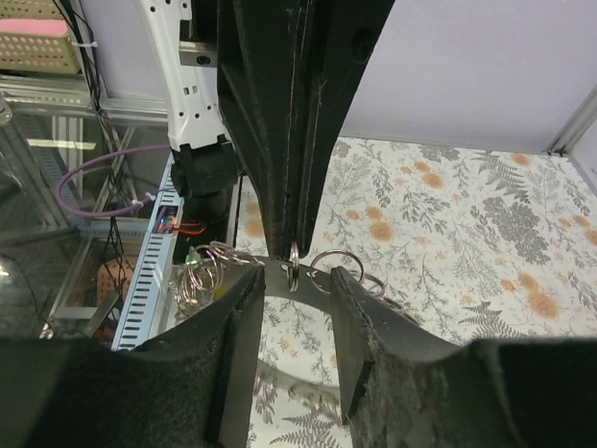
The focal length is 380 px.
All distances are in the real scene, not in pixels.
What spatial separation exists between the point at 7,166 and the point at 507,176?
0.911 meters

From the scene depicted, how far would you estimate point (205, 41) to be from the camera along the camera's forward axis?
0.157 meters

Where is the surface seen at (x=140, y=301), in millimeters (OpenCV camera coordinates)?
(-204, 100, 484)

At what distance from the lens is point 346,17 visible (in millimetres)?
108

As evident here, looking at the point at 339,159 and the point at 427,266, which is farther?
the point at 339,159

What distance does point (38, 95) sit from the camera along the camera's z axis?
736mm

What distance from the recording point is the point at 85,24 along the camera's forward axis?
2.108ft

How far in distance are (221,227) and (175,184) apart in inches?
4.19

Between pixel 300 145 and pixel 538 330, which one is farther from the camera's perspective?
pixel 538 330

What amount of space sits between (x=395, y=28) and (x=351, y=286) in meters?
0.682

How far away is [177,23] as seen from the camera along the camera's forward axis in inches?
15.89

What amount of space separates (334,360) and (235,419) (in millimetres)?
408

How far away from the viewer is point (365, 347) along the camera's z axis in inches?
2.96

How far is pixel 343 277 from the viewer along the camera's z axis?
12.9 centimetres

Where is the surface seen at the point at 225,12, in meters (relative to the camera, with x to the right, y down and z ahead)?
(-0.025, -0.071, 0.127)

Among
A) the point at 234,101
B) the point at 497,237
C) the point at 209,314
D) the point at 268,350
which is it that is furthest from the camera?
the point at 497,237

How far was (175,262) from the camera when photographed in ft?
1.719

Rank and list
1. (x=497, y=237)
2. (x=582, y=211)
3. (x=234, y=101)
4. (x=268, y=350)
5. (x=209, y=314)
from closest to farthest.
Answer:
(x=209, y=314)
(x=234, y=101)
(x=268, y=350)
(x=497, y=237)
(x=582, y=211)

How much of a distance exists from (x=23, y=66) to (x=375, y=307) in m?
0.952

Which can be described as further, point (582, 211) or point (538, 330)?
point (582, 211)

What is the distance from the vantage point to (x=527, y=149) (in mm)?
881

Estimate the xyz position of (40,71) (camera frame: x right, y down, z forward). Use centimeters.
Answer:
(-53.5, -31.6, 77.4)

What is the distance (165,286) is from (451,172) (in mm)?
559
